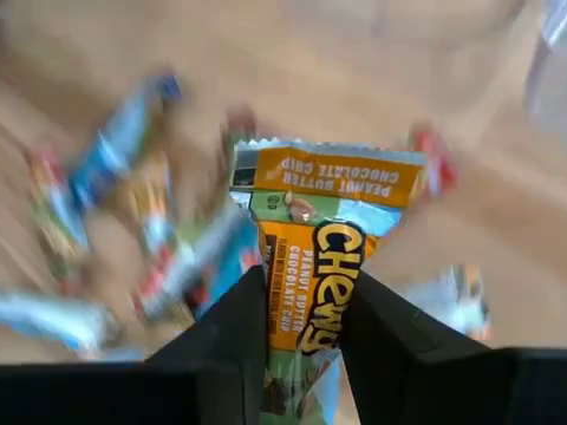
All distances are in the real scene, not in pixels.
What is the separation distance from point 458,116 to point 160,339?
0.775 ft

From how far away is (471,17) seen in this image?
0.243 m

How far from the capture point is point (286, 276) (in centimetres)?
8.7

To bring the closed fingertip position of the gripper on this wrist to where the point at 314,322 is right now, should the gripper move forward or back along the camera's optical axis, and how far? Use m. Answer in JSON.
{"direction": "back", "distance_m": 0.021}

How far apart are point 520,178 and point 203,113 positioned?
214 millimetres

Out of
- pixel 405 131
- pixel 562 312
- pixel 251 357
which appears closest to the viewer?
pixel 251 357

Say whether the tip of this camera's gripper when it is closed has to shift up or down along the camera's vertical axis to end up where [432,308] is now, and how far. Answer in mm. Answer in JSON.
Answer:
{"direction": "down", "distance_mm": 32}

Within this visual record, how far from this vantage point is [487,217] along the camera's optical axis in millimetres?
225

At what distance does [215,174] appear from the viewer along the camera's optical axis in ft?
0.919

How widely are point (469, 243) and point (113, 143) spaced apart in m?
0.252

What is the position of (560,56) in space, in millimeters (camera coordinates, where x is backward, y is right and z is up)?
(-225, 156, 89)

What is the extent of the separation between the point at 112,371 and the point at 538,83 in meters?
0.265

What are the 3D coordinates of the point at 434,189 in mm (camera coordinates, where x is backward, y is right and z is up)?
(-227, 87, 13)

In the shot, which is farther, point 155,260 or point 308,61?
point 308,61

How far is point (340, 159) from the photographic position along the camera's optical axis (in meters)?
0.086

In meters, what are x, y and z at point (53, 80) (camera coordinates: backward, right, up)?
(-0.349, -0.217, 0.124)

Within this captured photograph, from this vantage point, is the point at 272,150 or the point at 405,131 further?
the point at 405,131

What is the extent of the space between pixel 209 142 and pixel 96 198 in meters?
0.100

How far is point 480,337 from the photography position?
0.212 metres

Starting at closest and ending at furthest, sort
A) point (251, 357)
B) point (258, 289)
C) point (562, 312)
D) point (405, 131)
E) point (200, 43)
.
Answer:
1. point (251, 357)
2. point (258, 289)
3. point (562, 312)
4. point (405, 131)
5. point (200, 43)

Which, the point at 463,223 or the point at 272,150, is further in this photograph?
the point at 463,223

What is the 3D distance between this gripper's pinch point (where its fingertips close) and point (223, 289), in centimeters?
14.0

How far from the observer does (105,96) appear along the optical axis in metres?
0.326

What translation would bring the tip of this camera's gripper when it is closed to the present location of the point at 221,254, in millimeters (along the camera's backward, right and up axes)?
(-130, -44, -7)

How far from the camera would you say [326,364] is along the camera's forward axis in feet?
0.299

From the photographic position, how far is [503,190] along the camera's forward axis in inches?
8.82

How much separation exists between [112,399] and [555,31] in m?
0.285
